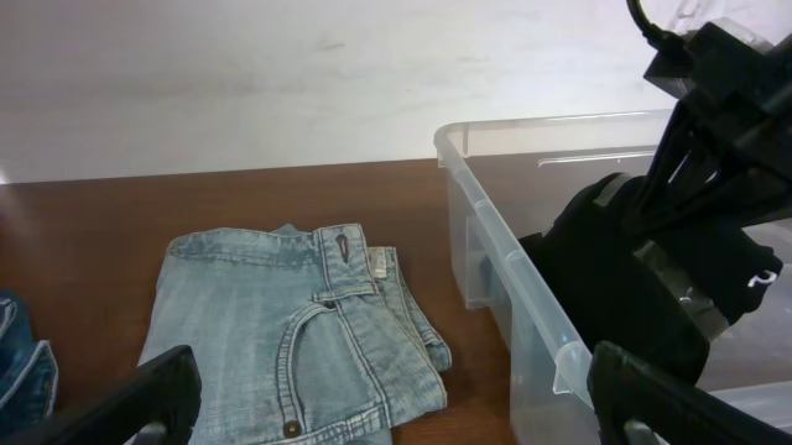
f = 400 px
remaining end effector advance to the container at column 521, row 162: 11 inches
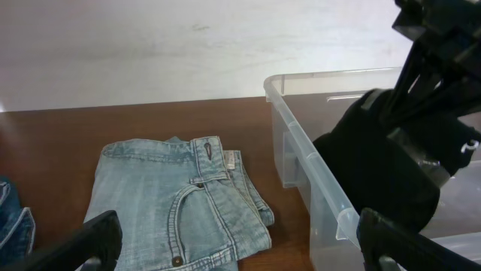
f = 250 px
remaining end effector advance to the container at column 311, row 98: 11 inches
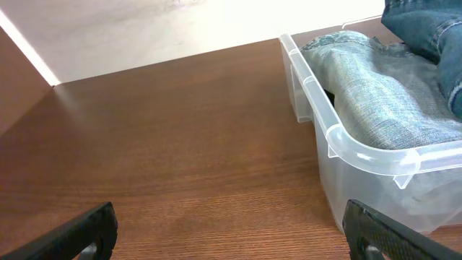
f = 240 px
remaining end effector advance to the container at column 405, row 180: 1 inch
